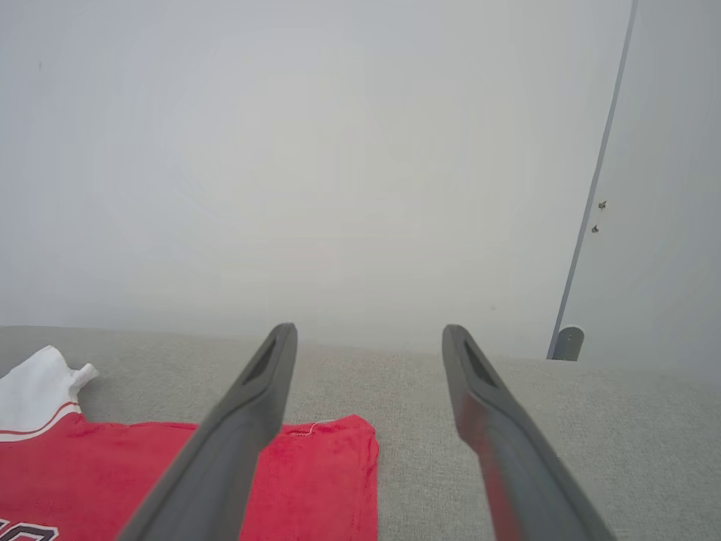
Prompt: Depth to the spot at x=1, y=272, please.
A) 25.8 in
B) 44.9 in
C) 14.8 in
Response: A

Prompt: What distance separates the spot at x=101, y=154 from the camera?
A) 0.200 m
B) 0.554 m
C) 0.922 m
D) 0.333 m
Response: B

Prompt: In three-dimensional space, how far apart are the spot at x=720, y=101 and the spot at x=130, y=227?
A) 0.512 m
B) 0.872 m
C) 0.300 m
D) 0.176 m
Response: B

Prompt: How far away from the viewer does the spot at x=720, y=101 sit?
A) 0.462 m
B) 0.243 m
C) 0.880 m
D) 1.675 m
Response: A

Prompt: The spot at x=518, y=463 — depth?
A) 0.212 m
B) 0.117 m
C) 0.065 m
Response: C

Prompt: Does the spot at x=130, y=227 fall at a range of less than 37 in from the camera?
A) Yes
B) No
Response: A

